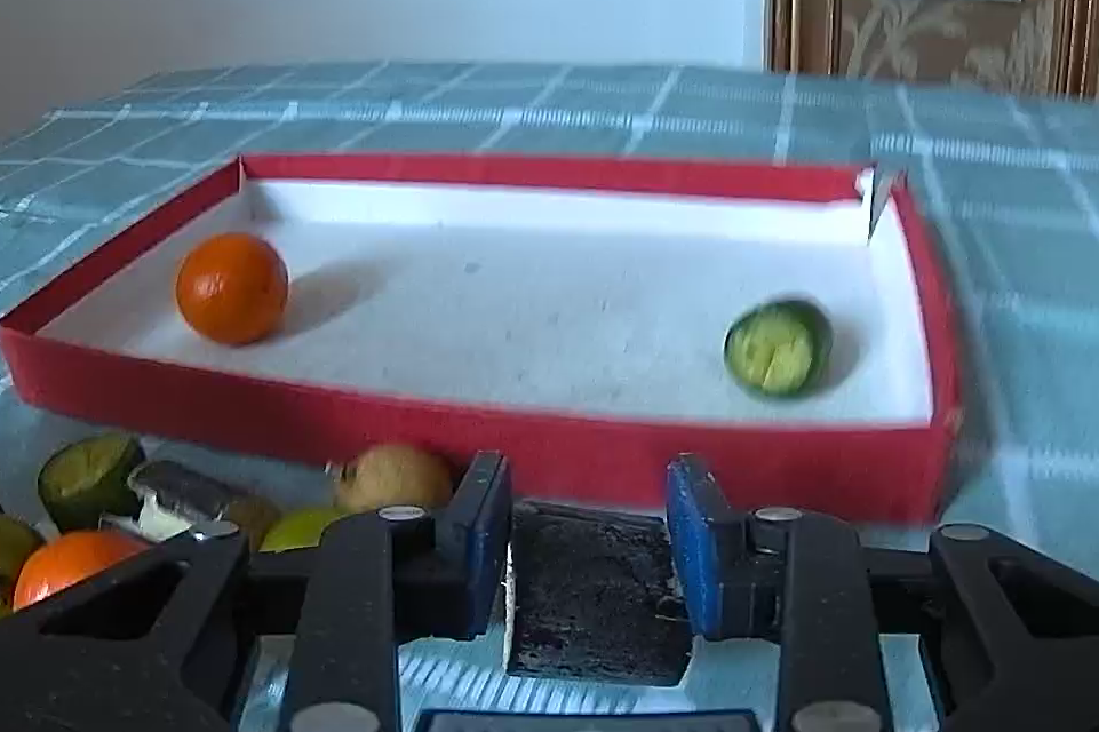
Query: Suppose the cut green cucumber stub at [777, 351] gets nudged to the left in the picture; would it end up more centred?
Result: Yes.
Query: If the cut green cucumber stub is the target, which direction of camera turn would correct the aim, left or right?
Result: Right.
